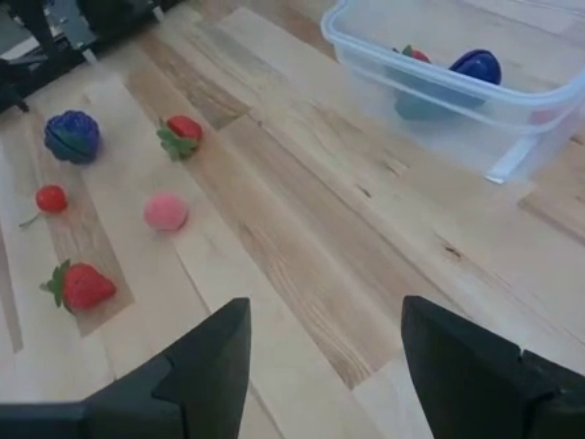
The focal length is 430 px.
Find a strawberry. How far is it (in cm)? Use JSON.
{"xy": [79, 287], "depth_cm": 30.6}
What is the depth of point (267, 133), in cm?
37.8
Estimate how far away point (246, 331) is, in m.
0.09
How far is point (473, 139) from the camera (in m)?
0.27
